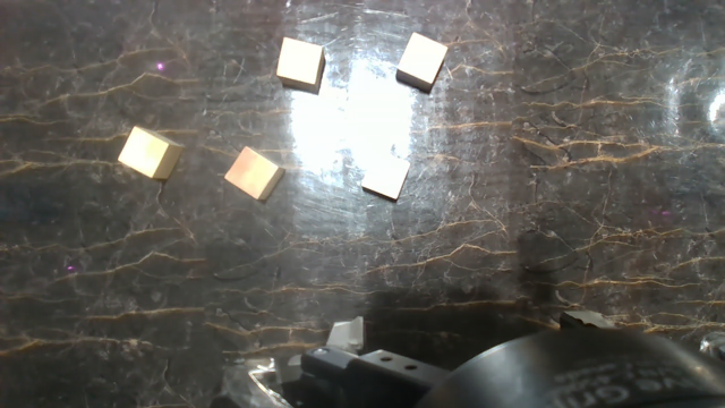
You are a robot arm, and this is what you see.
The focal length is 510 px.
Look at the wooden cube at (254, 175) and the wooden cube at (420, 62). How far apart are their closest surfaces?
about 4.6 inches

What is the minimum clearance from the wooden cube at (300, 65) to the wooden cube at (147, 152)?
about 3.7 inches

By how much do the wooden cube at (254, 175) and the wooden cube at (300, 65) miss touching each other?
about 2.2 inches

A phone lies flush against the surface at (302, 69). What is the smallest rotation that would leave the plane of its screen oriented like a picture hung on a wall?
about 88°

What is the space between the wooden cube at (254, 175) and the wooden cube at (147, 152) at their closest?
about 1.7 inches

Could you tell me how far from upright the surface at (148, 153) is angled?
about 86°

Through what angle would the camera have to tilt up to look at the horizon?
about 88°

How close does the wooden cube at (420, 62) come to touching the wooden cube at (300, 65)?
about 2.2 inches

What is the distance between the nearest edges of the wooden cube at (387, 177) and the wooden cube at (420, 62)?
about 2.4 inches

